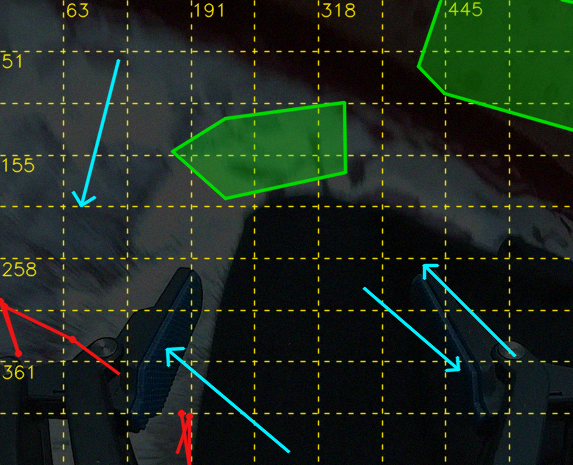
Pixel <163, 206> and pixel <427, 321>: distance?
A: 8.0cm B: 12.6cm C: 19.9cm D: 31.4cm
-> B
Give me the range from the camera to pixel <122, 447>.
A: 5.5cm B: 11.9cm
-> A
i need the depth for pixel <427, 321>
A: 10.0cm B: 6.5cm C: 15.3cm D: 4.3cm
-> A
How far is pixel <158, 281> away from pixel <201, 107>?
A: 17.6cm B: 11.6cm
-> B
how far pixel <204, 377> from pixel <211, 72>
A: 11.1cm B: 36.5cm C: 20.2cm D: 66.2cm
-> C
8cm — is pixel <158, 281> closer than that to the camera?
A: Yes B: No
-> B
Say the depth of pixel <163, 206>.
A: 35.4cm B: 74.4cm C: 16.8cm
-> C
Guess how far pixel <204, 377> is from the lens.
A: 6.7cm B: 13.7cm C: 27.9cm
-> B
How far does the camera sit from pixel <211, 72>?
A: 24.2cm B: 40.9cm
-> A
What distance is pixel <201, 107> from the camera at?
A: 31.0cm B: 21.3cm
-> B
